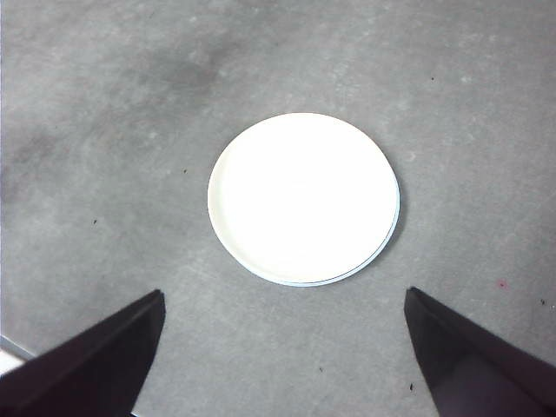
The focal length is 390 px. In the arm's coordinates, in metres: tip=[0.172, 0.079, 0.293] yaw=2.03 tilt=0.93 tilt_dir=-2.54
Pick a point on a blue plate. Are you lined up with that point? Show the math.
Blue plate: pixel (393, 233)
Spot straight below the gripper: (338, 396)
Offset right in the image ~ 0.070 m
Offset up in the image ~ 0.156 m
Image right, in the arm's axes = (cos(yaw), sin(yaw)) = (cos(2.03), sin(2.03)) = (-0.443, 0.896)
Image up, in the arm's axes = (-sin(yaw), cos(yaw)) = (-0.896, -0.443)
Move = offset right * image right + offset up * image up = 0.070 * (-0.443, 0.896) + 0.156 * (-0.896, -0.443) = (-0.171, -0.006) m
Goal = tip + move = (0.172, 0.079) + (-0.171, -0.006) = (0.001, 0.073) m
Length of the move = sqrt((-0.171)**2 + (-0.006)**2) = 0.171 m
Lined up (within 0.02 m)? 0.171 >= 0.02, so no
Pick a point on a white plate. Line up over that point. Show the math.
White plate: pixel (303, 196)
Spot straight below the gripper: (338, 396)
Offset right in the image ~ -0.025 m
Offset up in the image ~ 0.205 m
Image right, in the arm's axes = (cos(yaw), sin(yaw)) = (cos(2.03), sin(2.03)) = (-0.443, 0.896)
Image up, in the arm's axes = (-sin(yaw), cos(yaw)) = (-0.896, -0.443)
Move = offset right * image right + offset up * image up = -0.025 * (-0.443, 0.896) + 0.205 * (-0.896, -0.443) = (-0.173, -0.113) m
Goal = tip + move = (0.172, 0.079) + (-0.173, -0.113) = (-0.001, -0.034) m
Length of the move = sqrt((-0.173)**2 + (-0.113)**2) = 0.207 m
Lined up already (within 0.02 m)? 0.207 >= 0.02, so no
